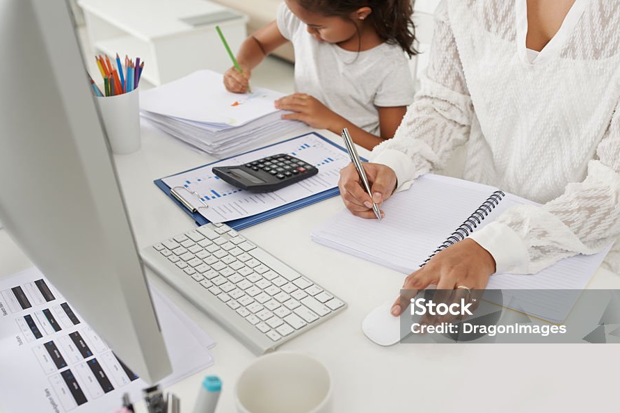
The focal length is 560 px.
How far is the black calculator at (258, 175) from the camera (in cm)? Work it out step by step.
Edge pixels: (212, 168), (318, 171)
Actual size ≈ 18.9 cm
Size in pixels = √((318 - 212)² + (171 - 168)²) = 106 px
Distance from the camera = focal length × actual size / size in pixels = 560 × 18.9 / 106 = 99.8 cm
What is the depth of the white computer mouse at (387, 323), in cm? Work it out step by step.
Edge pixels: (361, 323), (410, 323)
Actual size ≈ 5.8 cm
Size in pixels = 410 - 361 = 49 px
Distance from the camera = focal length × actual size / size in pixels = 560 × 5.8 / 49 = 66.3 cm
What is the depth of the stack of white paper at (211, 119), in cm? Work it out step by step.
Edge pixels: (142, 90), (283, 136)
Actual size ≈ 32.2 cm
Size in pixels = √((283 - 142)² + (136 - 90)²) = 148 px
Distance from the camera = focal length × actual size / size in pixels = 560 × 32.2 / 148 = 121.8 cm
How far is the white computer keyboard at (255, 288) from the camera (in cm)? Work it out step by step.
Edge pixels: (141, 251), (344, 306)
Actual size ≈ 27.7 cm
Size in pixels = √((344 - 141)² + (306 - 251)²) = 210 px
Distance from the camera = focal length × actual size / size in pixels = 560 × 27.7 / 210 = 73.9 cm
